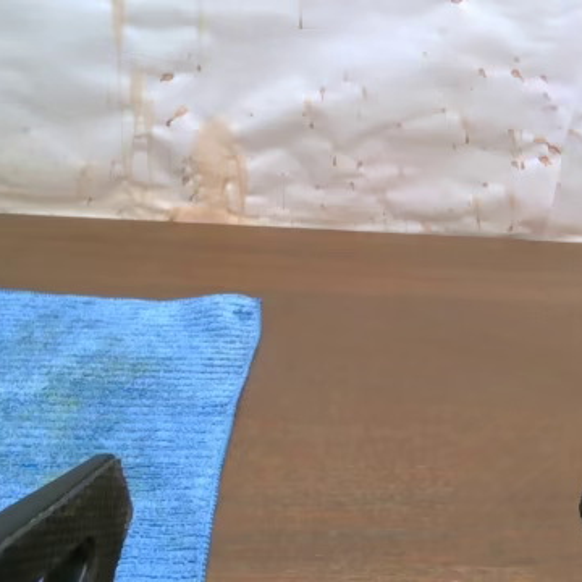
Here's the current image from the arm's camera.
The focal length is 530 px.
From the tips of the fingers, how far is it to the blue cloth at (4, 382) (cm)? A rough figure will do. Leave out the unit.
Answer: 35
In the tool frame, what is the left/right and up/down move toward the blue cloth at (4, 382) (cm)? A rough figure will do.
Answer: left: 25, down: 14
